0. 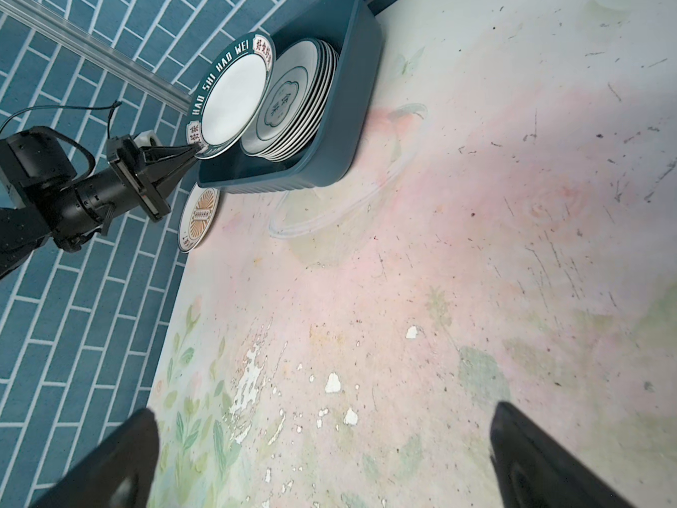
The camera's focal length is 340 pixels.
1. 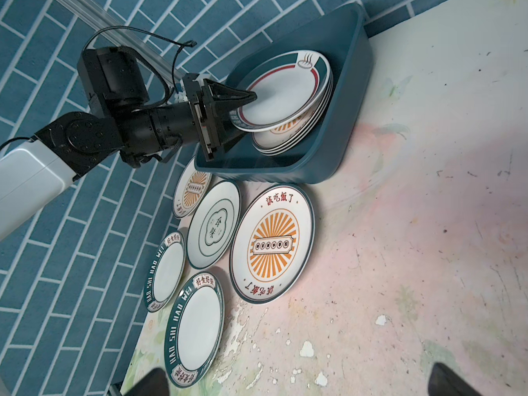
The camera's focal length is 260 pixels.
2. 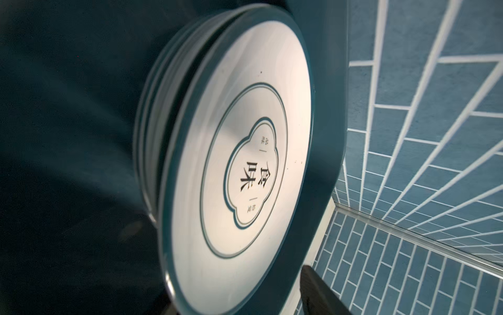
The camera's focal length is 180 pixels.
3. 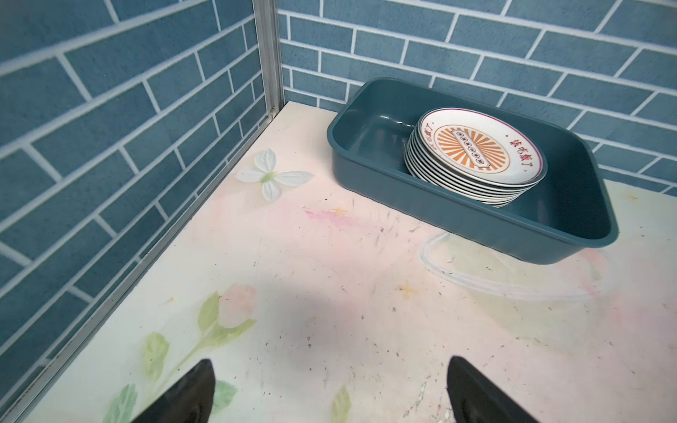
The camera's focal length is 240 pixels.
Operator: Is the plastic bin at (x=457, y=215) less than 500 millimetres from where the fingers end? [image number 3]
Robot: yep
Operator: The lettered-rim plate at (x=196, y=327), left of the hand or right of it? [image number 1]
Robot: left
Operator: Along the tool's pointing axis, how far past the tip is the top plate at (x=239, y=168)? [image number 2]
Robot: 41 millimetres
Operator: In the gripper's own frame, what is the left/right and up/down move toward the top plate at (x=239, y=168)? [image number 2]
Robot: left: 2 millimetres, then up: 38 millimetres
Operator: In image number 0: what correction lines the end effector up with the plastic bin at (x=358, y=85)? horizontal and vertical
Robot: right: 54 millimetres, then up: 48 millimetres
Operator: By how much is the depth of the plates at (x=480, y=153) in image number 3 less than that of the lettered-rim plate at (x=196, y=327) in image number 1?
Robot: 138 millimetres
